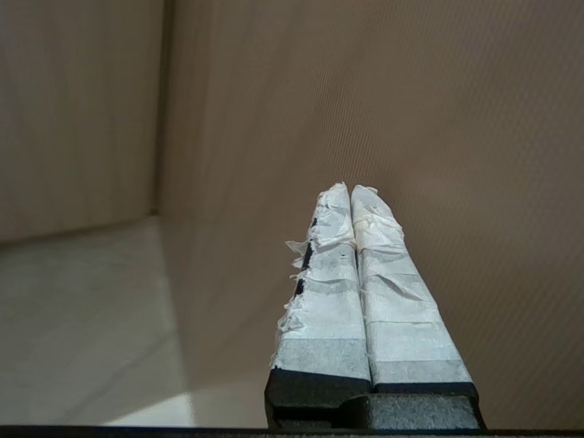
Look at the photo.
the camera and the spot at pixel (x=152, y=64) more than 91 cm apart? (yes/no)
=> No
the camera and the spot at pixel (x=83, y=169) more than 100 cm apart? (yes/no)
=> No
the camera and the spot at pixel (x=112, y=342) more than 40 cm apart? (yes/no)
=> Yes
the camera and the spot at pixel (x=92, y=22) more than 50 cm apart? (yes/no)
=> No
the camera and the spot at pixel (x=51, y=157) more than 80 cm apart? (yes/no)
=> No
